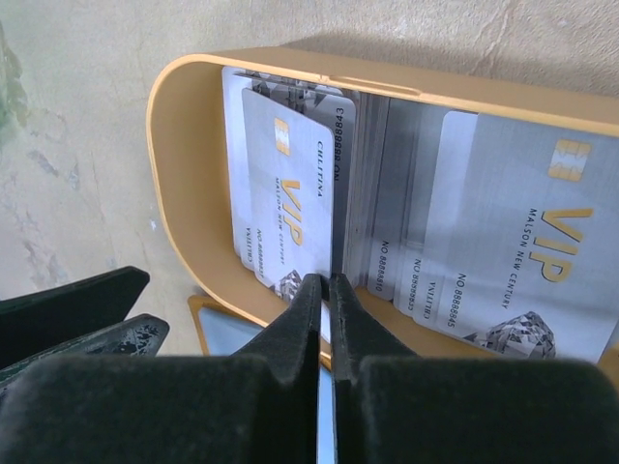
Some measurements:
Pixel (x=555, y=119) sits 3 inches from the camera.
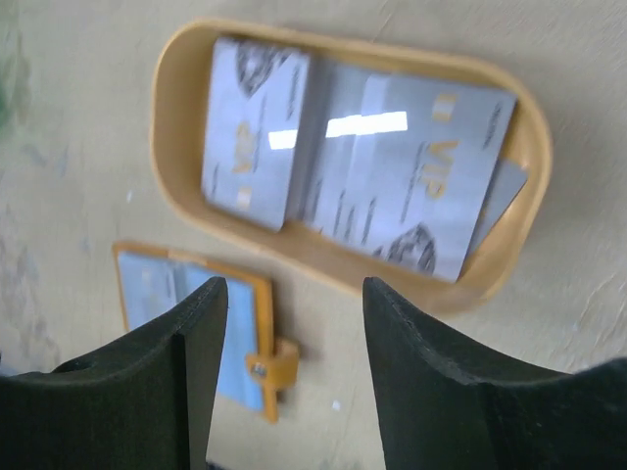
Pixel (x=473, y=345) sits 4 inches from the camera.
